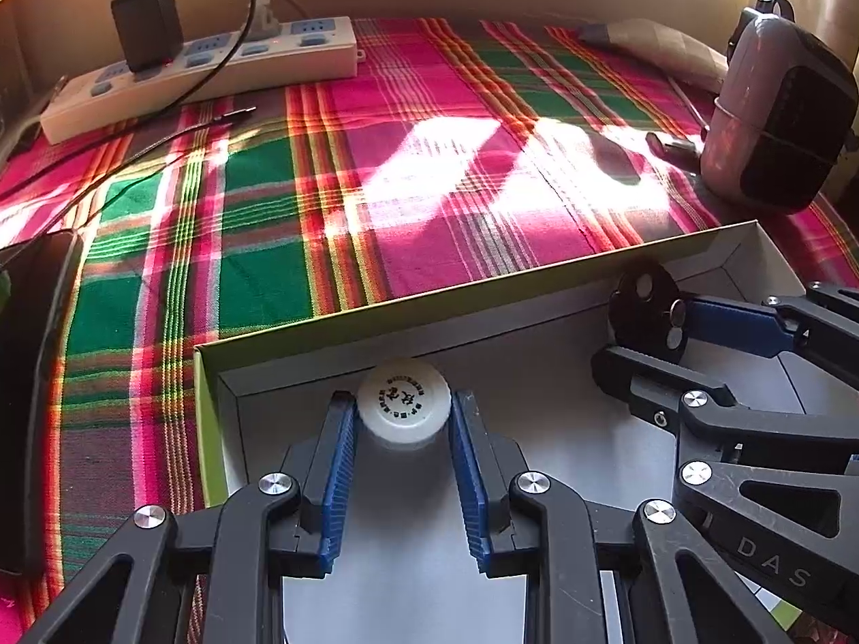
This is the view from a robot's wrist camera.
width of the white bottle cap in scene = 2.6 cm
the white power strip observed depth = 24.2 cm
nearest to cam (the plaid cloth|the white bottle cap) = the white bottle cap
